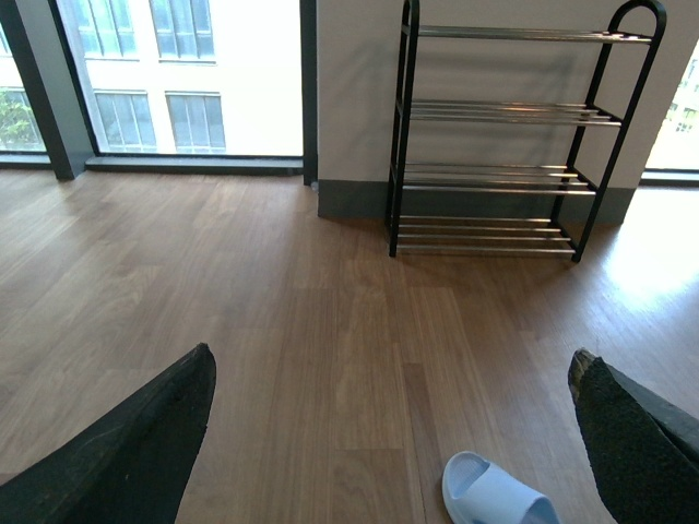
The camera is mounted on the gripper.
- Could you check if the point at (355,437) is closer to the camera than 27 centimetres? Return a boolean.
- False
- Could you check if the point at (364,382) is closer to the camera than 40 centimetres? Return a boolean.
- False
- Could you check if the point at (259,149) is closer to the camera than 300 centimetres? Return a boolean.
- True
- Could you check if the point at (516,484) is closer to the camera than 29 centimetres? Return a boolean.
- False
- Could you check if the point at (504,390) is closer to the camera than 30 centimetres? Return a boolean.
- False
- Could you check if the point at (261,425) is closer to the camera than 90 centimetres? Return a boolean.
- True
